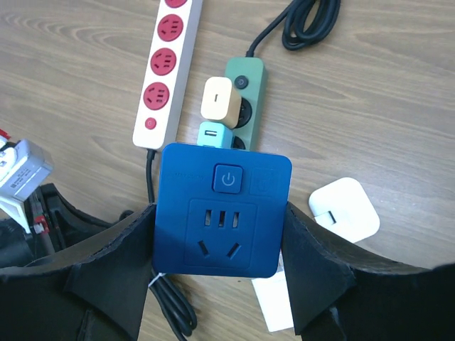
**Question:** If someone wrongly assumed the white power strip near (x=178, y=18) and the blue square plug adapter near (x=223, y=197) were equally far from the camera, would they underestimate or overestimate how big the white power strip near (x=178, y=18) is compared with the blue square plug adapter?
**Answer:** Underestimate

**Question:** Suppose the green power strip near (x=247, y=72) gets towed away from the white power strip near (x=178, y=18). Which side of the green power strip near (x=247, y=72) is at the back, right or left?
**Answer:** Left

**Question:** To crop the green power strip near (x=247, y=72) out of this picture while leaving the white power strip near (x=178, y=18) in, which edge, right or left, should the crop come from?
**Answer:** Right

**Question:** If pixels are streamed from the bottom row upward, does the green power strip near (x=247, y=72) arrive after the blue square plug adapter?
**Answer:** Yes

